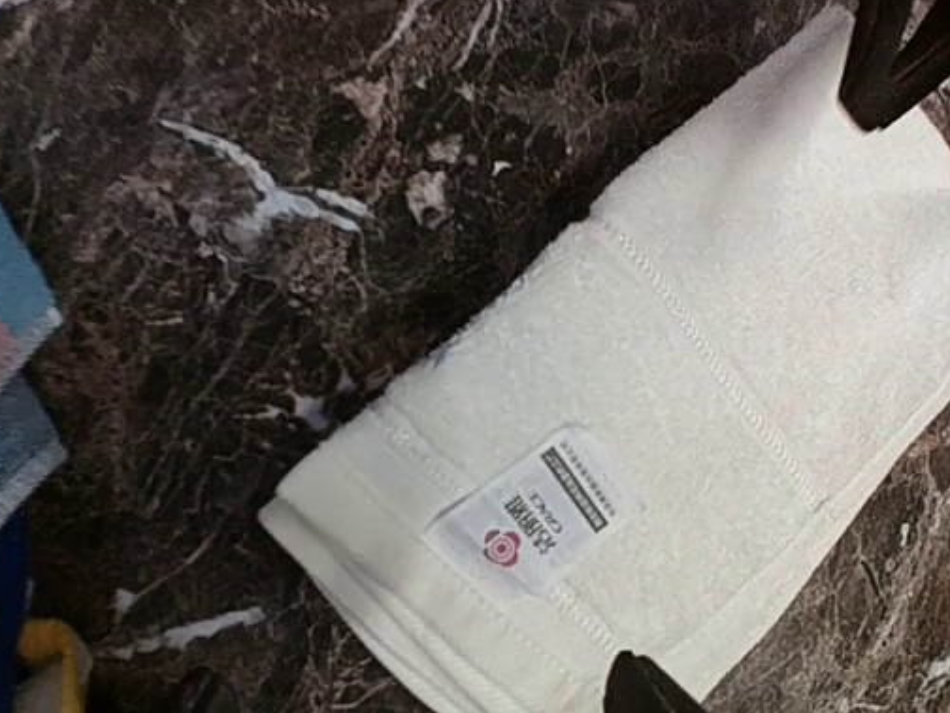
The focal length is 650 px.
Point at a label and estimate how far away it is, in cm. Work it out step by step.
Pixel: (534, 523)
Edge pixels: (472, 568), (608, 472)
Size in pixels = sqrt((608 - 472)^2 + (568 - 472)^2) = 166 px
Real size: about 4.1 cm
Distance from the camera = focal length * real size / size in pixels = 650 * 4.1 / 166 = 16.1 cm
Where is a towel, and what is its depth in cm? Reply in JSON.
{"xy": [636, 455], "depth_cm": 15.5}
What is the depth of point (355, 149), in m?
0.176
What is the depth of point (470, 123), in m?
0.177
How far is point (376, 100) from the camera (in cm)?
17.8
